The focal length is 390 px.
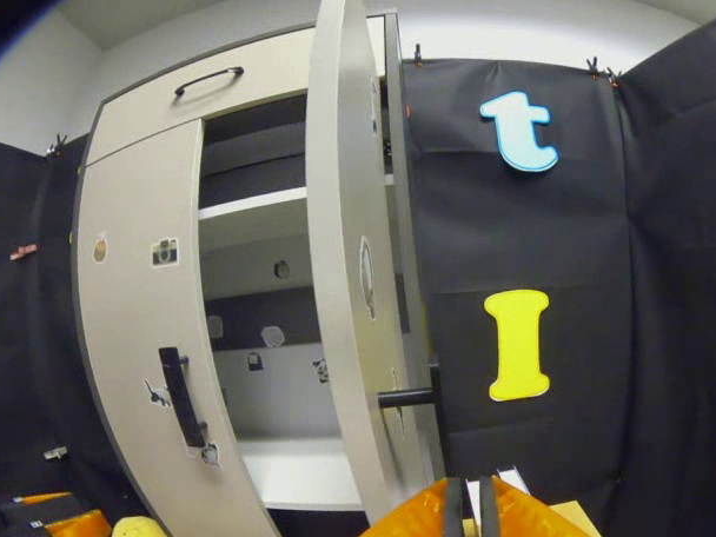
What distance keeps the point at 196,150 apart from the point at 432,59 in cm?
78.6

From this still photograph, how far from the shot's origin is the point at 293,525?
0.566m

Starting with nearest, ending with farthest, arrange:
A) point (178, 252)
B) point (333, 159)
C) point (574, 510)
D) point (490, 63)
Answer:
point (333, 159) → point (178, 252) → point (574, 510) → point (490, 63)

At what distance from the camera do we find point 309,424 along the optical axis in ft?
2.237

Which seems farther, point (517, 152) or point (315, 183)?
point (517, 152)

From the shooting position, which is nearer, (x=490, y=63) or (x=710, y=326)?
(x=710, y=326)

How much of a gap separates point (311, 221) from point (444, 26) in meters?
1.164

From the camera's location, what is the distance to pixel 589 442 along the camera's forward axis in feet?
2.652

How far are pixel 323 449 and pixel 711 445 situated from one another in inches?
33.43

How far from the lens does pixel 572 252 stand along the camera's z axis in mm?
836

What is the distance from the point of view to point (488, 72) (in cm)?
88.9

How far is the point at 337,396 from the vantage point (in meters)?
0.151

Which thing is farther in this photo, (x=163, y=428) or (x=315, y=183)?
(x=163, y=428)

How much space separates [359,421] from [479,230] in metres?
0.801

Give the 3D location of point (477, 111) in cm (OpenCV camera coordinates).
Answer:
(28.3, -48.1, 88.4)

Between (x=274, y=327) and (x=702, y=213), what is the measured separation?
0.940 m

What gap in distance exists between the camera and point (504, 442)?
0.850 m

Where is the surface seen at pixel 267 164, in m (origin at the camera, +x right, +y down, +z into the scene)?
(-0.195, -0.241, 0.738)

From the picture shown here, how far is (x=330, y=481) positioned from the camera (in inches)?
18.66

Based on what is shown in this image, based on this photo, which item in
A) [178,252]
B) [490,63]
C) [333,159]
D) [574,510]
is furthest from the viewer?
[490,63]

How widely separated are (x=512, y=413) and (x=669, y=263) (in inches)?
23.73

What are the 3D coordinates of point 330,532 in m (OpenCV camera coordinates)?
(-0.093, 0.535, 0.534)

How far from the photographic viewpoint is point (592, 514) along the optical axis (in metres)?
0.786
